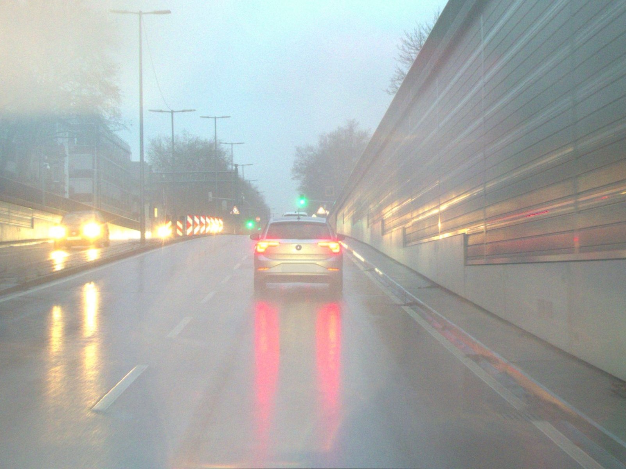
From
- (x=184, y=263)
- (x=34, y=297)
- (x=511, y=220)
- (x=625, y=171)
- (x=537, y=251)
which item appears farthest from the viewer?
(x=184, y=263)

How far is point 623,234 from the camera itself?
11263 mm

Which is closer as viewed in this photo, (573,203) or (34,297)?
(573,203)

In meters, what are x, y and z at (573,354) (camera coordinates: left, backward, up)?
(-2.59, -13.33, -1.19)

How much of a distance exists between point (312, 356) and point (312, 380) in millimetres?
434

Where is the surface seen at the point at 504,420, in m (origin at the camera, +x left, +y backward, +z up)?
(-1.46, -10.29, -1.42)

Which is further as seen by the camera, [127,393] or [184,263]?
[184,263]

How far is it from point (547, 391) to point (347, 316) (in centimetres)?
1334

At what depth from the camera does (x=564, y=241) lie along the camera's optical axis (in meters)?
13.6

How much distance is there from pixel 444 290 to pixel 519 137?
8282mm

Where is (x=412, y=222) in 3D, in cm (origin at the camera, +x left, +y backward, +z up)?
(-250, -3374, 30)

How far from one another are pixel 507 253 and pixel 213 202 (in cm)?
5914

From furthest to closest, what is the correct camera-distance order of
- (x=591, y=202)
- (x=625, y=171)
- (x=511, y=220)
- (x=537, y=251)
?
(x=511, y=220), (x=537, y=251), (x=591, y=202), (x=625, y=171)

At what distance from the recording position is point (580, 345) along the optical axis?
42.2 feet

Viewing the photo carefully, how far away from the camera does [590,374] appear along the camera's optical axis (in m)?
11.8

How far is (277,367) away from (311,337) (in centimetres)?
83

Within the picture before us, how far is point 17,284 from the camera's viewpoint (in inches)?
983

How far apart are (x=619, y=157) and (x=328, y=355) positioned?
13.6 metres

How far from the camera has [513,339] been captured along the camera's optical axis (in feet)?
50.2

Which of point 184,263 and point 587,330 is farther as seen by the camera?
point 184,263

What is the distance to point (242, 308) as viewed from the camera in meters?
24.4

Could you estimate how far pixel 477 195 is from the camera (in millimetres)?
20524

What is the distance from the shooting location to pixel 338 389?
24372mm
